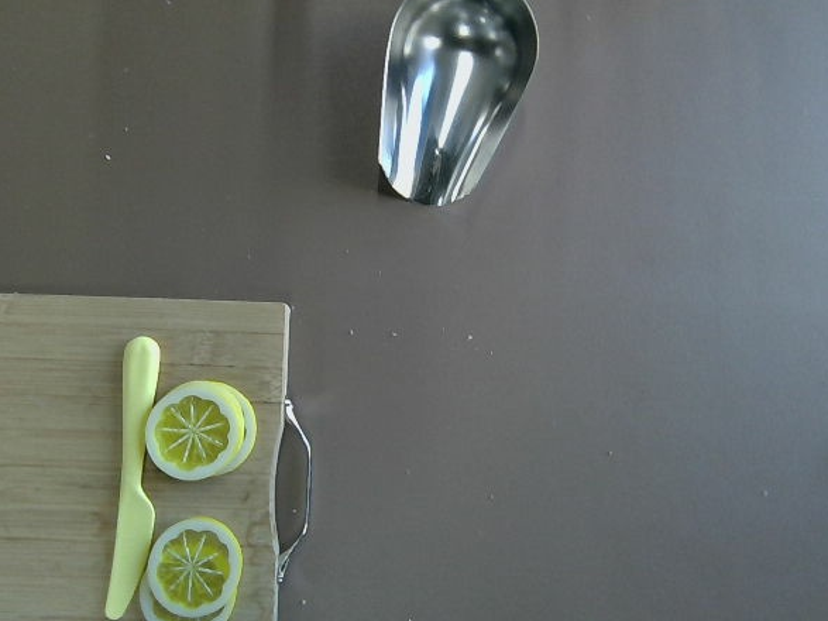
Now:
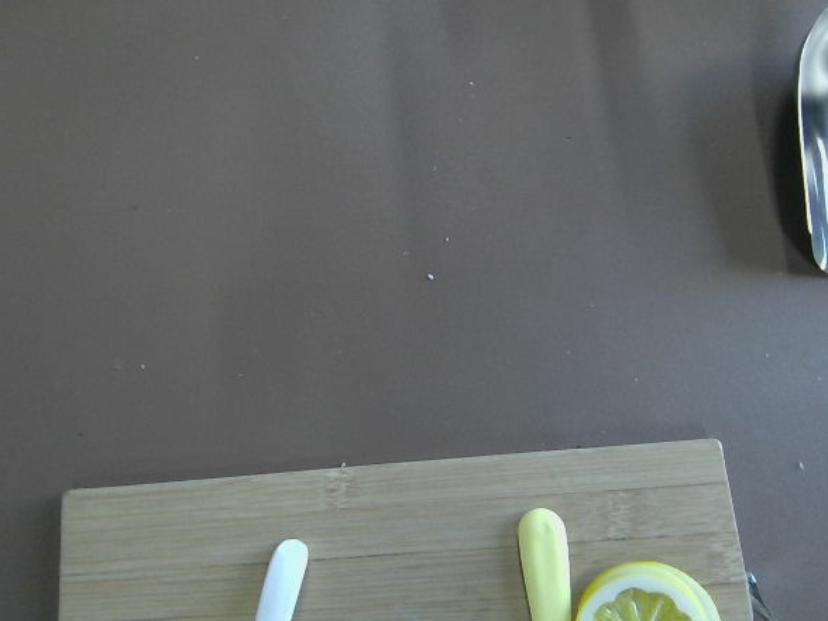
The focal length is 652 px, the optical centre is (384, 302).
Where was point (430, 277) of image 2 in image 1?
[108, 157]
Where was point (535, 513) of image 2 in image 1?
[139, 339]
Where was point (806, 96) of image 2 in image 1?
[394, 56]
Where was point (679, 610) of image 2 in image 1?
[221, 413]
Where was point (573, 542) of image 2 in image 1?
[165, 363]
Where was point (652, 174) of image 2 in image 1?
[295, 100]
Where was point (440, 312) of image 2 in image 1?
[110, 187]
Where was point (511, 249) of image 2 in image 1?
[175, 144]
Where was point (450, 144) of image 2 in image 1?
[142, 51]
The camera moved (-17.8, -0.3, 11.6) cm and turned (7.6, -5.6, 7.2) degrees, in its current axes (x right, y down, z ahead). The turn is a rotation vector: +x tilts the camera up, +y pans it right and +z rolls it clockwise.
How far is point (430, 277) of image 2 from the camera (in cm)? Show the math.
In image 1: (108, 157)
Lens distortion: small
Without the rotation = (108, 157) rotated by (-7.6, 5.6, -7.2) degrees = (174, 279)
Shift in x = 174 − 430 = -256 px
Pixels from centre = 174 − 384 = -210 px
Depth = (focal length × move right − pixels from centre × move ahead) ÷ shift = (652 × (-17.8) − (-210) × 11.6) ÷ (-256) = (-11605.6 − (-2436)) ÷ (-256) = -9169.6 ÷ (-256) = 35.8 cm
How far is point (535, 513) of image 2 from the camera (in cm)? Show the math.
In image 1: (139, 339)
Lens distortion: small
Without the rotation = (139, 339) rotated by (-7.6, 5.6, -7.2) degrees = (217, 451)
Shift in x = 217 − 535 = -318 px
Pixels from centre = 217 − 384 = -167 px
Depth = (focal length × move right − pixels from centre × move ahead) ÷ shift = (652 × (-17.8) − (-167) × 11.6) ÷ (-318) = (-11605.6 − (-1937.2)) ÷ (-318) = -9668.4 ÷ (-318) = 30.4 cm
